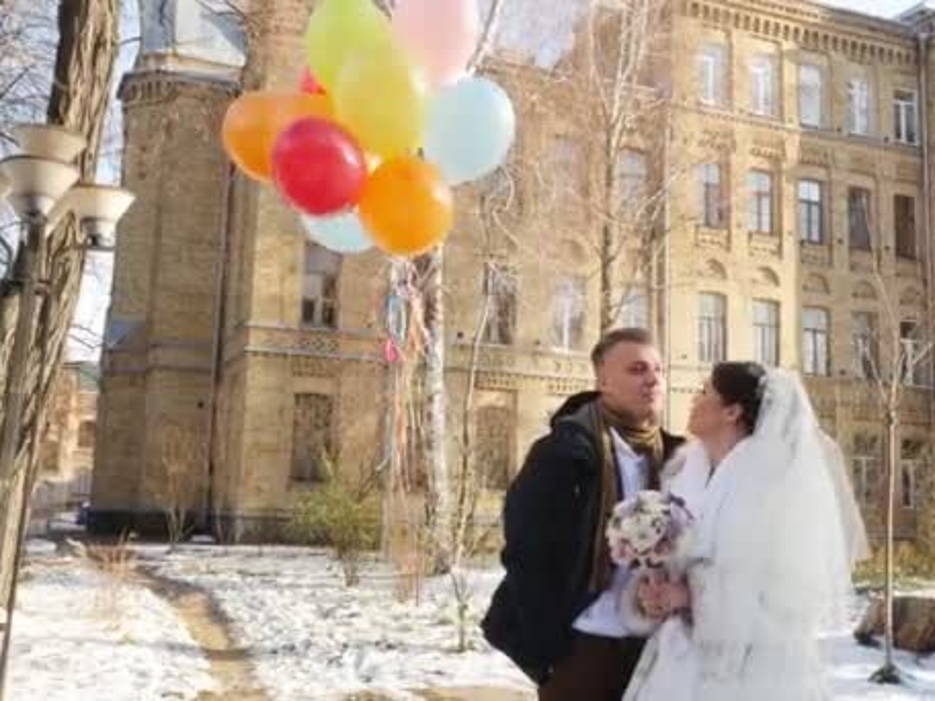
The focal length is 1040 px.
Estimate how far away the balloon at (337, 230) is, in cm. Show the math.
Edges: (300, 217), (374, 245)
Real size ≈ 41.4 cm
Apparent size = √((374 - 300)² + (245 - 217)²) = 79 px
Distance = focal length × real size / apparent size = 1040 × 41.4 / 79 = 545.0 cm
